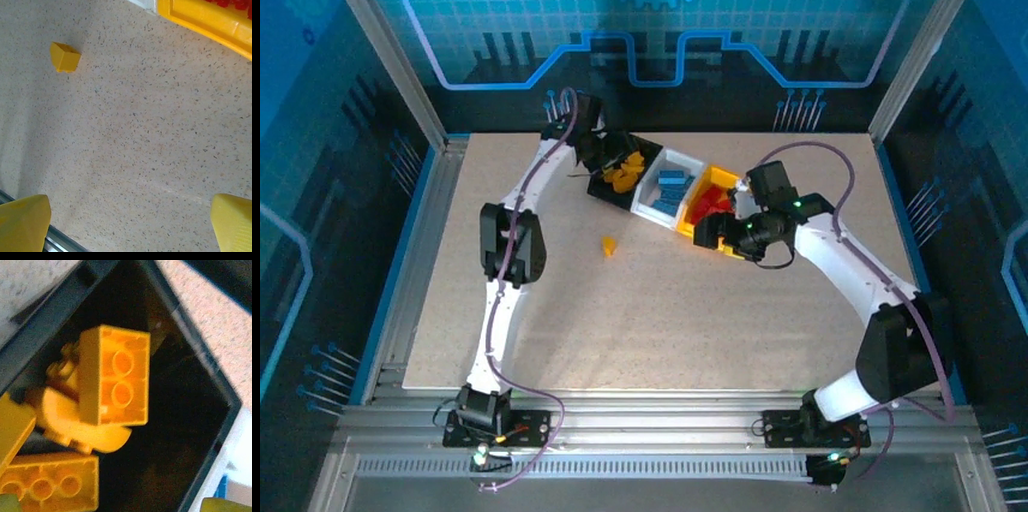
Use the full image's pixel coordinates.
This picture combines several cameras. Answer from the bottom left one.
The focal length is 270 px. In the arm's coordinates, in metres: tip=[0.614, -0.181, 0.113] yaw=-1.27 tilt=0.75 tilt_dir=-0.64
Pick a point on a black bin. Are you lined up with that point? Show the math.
Black bin: at (181, 474)
Going straight down, the gripper lands at: (35, 468)
Offset right in the picture ≈ 0.068 m
Offset up in the picture ≈ -0.004 m
Picture right, in the arm's axes = (cos(yaw), sin(yaw)) = (cos(-1.27), sin(-1.27)) = (0.296, -0.955)
Picture up, in the arm's axes = (-sin(yaw), cos(yaw)) = (0.955, 0.296)
Move = offset right · picture right + offset up · picture up = 0.068 · (0.296, -0.955) + (-0.004) · (0.955, 0.296) = (0.016, -0.066) m
Target = tip + move = (0.614, -0.181) + (0.016, -0.066) = (0.630, -0.247) m
Distance to move = √(0.016² + (-0.066)²) = 0.068 m
Lined up (within 0.02 m)? 0.068 ≥ 0.02, so no
